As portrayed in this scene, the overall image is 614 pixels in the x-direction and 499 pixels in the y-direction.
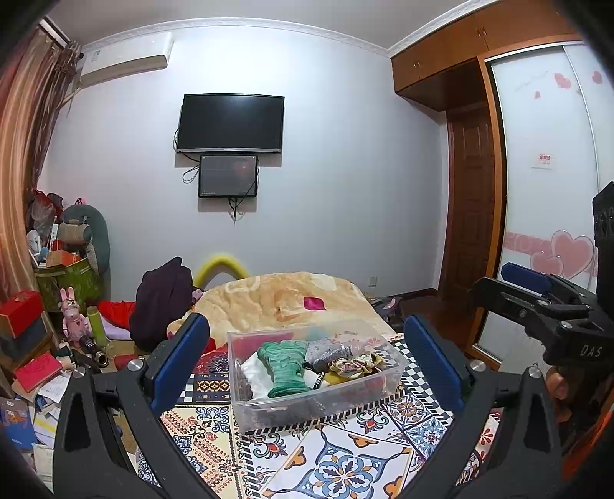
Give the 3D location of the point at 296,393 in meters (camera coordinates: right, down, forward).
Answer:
(-0.014, 0.184, 0.258)

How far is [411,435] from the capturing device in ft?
0.76

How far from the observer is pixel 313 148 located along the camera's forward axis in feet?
5.48

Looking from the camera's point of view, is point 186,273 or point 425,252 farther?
point 425,252

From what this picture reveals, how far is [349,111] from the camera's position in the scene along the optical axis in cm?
169.3

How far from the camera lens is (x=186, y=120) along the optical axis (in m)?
1.28

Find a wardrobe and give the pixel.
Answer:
[553,192]

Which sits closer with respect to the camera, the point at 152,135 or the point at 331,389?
the point at 331,389

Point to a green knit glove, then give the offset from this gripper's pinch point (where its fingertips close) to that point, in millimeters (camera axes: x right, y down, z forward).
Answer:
(286, 369), offset (-28, 127, 155)

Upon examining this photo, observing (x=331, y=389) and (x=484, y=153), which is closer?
(x=331, y=389)

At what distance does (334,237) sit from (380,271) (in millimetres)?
593

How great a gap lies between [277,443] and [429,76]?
7.304 feet

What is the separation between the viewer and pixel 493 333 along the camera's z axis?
1.08 metres

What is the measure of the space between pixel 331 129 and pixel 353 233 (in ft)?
2.85

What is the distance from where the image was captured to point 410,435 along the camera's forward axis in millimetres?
231

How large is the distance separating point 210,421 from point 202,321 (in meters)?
0.28

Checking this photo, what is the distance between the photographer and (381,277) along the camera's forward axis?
2.11 metres

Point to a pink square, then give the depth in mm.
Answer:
(315, 303), 916 mm

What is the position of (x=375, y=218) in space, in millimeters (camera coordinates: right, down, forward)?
(579, -250, 1957)

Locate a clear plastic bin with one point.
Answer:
(292,411)

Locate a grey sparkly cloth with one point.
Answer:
[326,351]

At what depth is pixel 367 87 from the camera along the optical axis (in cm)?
169.9

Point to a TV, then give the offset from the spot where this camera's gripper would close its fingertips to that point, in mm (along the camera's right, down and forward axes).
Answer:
(230, 123), offset (-519, -877, 1250)
